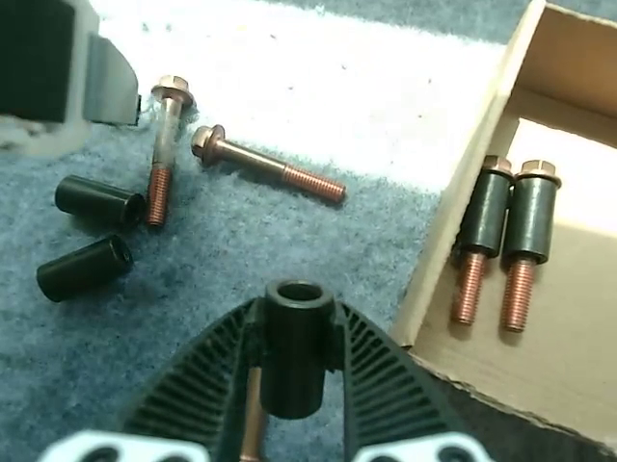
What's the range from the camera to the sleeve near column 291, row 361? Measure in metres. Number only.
0.113

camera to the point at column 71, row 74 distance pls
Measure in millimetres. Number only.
113

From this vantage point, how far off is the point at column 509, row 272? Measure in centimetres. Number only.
18.6

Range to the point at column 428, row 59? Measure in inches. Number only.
9.0

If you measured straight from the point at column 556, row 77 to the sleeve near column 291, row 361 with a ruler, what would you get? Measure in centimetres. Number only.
18.5

